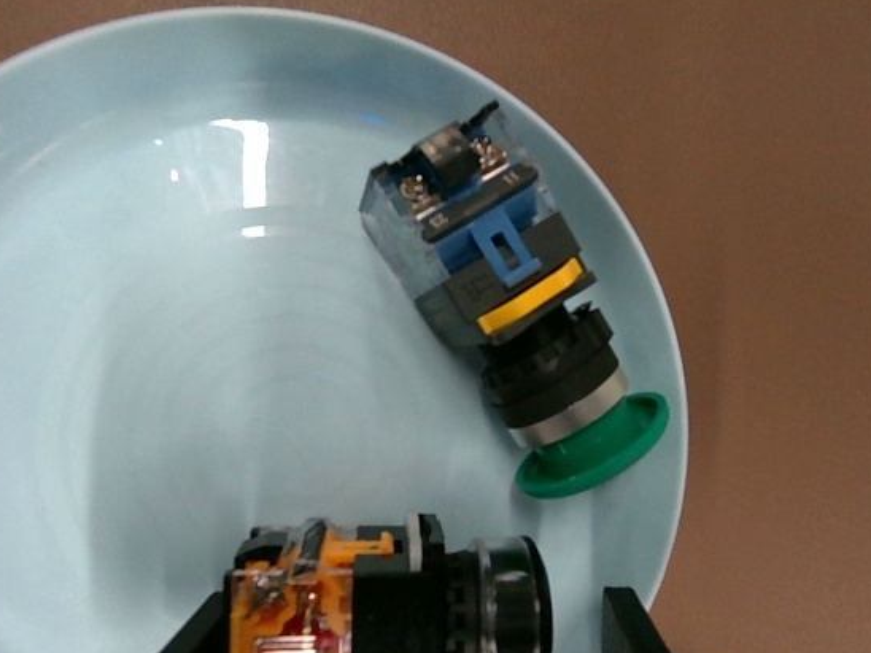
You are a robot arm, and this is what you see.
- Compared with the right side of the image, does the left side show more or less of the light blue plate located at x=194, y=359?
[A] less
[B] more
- [B] more
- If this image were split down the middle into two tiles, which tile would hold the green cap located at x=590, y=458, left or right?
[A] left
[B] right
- [B] right
